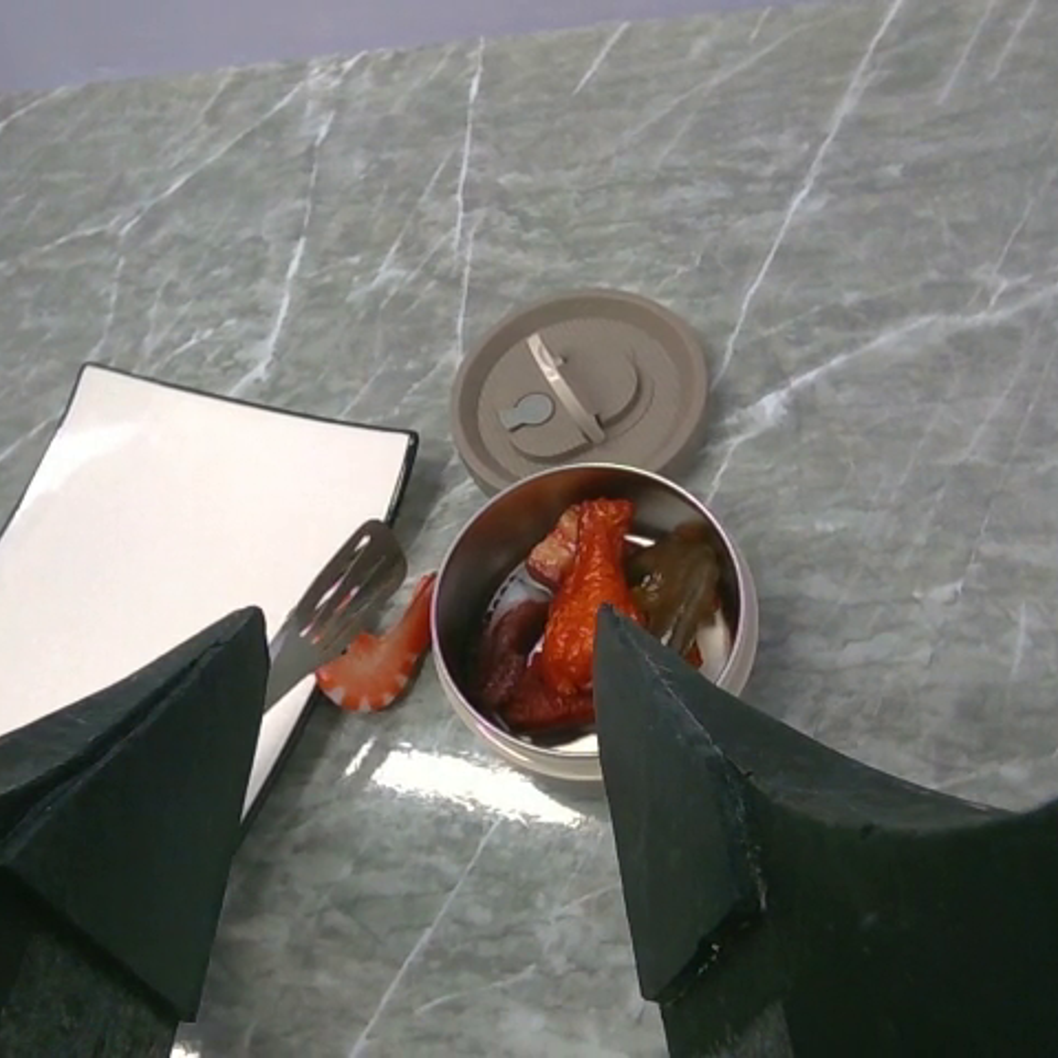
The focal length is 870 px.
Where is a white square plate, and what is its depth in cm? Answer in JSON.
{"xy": [177, 508], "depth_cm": 42.8}
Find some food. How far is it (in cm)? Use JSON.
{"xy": [378, 666], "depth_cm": 35.5}
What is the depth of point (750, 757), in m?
0.08
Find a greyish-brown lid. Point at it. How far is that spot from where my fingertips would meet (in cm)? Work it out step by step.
Where the fingertips would meet: at (424, 632), depth ≈ 14.9 cm
Greyish-brown lid: at (594, 375), depth ≈ 38.8 cm
Ahead = object depth - fingertip depth = 38.8 - 14.9 = 23.9 cm
Right of the fingertips ≈ 6.7 cm
Down from the fingertips ≈ -8.5 cm
Total distance = sqrt(ahead^2 + right^2 + down^2) = sqrt(23.9^2 + 6.7^2 + (-8.5)^2) = 26.2 cm
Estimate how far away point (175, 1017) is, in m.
0.10
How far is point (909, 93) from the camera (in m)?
0.43
